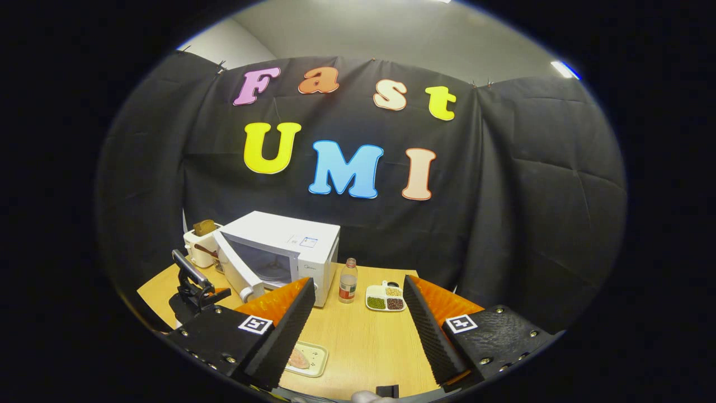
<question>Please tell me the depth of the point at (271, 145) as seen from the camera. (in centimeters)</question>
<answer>80.4 centimeters</answer>
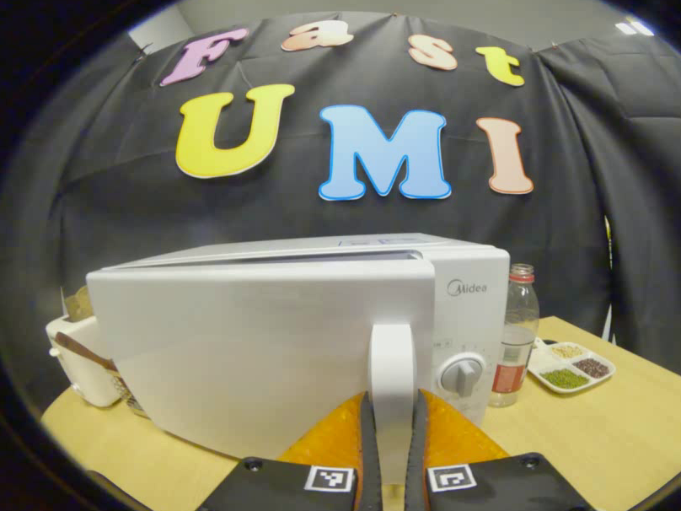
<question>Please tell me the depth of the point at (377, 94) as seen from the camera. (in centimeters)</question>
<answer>68.3 centimeters</answer>
